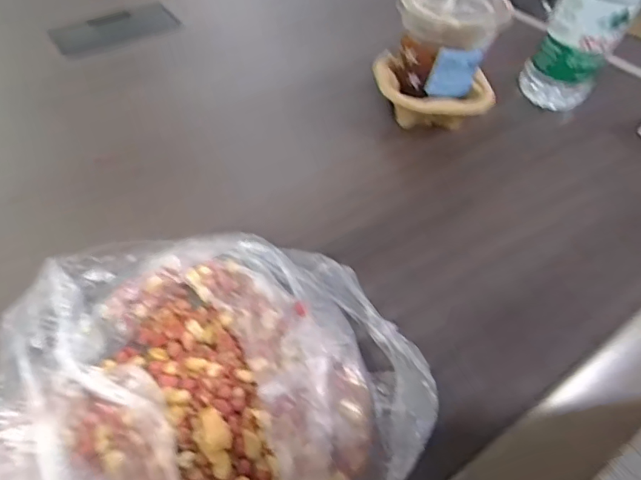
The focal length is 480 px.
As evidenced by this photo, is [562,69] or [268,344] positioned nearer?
[268,344]

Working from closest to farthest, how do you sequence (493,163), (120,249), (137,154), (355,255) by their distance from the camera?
(120,249), (355,255), (493,163), (137,154)

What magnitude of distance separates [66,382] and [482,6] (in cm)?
45.1

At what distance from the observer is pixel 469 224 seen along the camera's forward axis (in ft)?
1.315

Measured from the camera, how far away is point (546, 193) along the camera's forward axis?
0.493m

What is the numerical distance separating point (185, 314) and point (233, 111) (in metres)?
0.732

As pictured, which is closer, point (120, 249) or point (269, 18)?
point (120, 249)

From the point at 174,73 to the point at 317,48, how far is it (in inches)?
12.43

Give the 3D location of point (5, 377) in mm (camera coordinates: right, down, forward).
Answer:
(-187, 82, 270)

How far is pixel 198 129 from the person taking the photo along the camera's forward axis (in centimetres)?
98.0

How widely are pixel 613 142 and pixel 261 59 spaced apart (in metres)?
0.737

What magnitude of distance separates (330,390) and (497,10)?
1.176 feet

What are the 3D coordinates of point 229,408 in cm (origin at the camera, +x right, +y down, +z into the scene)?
(-5.6, 9.9, 29.1)

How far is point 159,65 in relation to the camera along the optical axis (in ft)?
2.993

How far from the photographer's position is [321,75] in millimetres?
1038

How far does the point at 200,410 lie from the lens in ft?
0.959

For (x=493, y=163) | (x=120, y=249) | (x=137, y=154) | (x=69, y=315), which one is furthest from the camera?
(x=137, y=154)

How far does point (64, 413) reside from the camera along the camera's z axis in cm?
27.1

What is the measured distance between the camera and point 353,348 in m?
0.326

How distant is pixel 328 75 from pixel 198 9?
0.313 metres

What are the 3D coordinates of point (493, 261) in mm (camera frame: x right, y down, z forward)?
(131, 15, 399)

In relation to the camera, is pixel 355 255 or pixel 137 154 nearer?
pixel 355 255

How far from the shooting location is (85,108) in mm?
892
